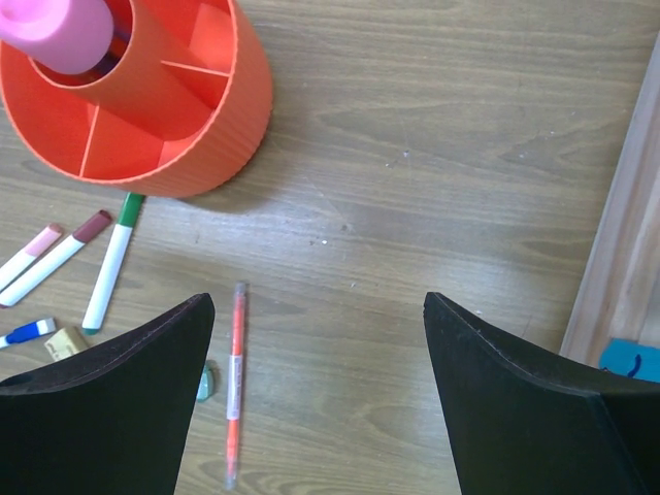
How far off is the spot at (x=363, y=15) from whoever took this picture (cm)? -> 30.2
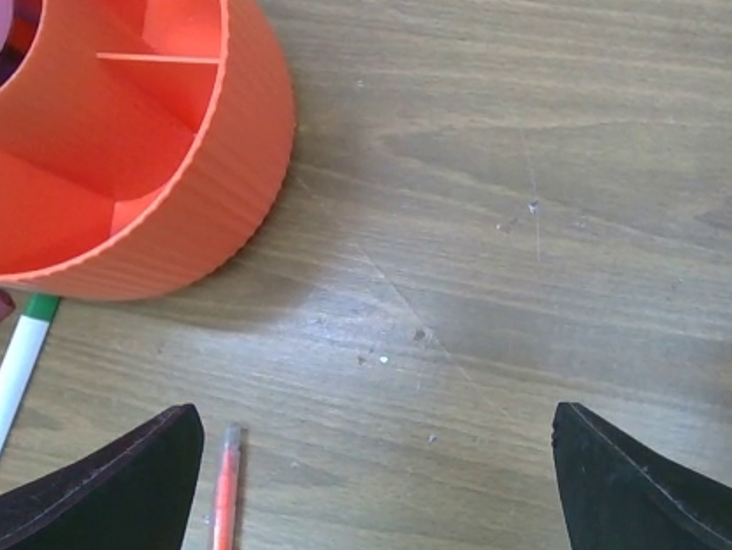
How far off is the spot at (x=504, y=315) from whoever took this picture (cm)? -> 28.0
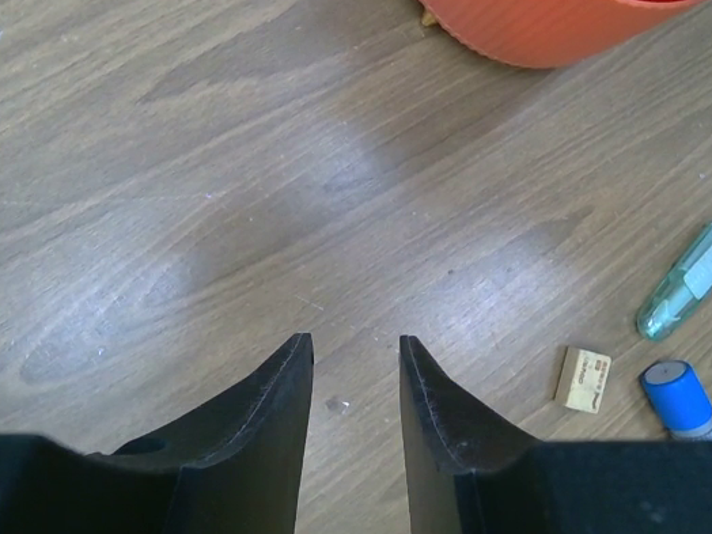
How far off is the spot at (x=647, y=169) from whoever took this picture (cm)? -> 30.3
